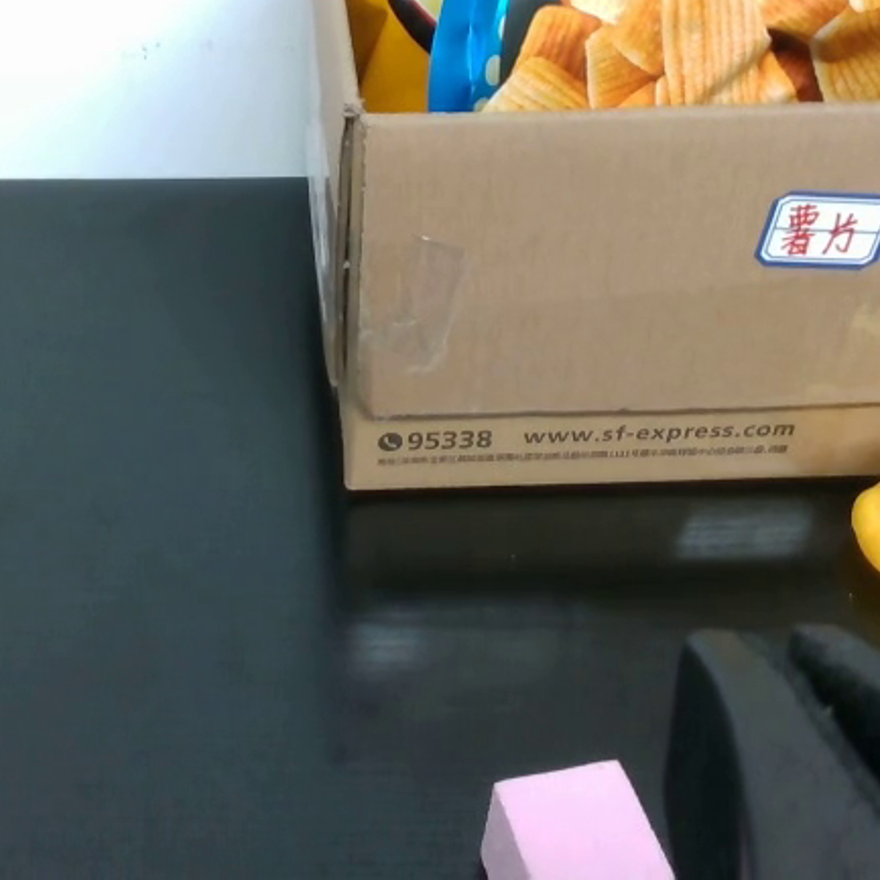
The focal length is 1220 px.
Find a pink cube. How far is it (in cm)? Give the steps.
Pixel: (572, 824)
Edge pixels: (488, 820), (647, 820)
Apparent size = 647 - 488 = 159 px
True size: about 3.4 cm
Depth = focal length * true size / apparent size = 1220 * 3.4 / 159 = 26.1 cm
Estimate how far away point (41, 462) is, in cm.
40.4
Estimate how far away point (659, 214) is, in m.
0.32
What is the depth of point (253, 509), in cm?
38.6
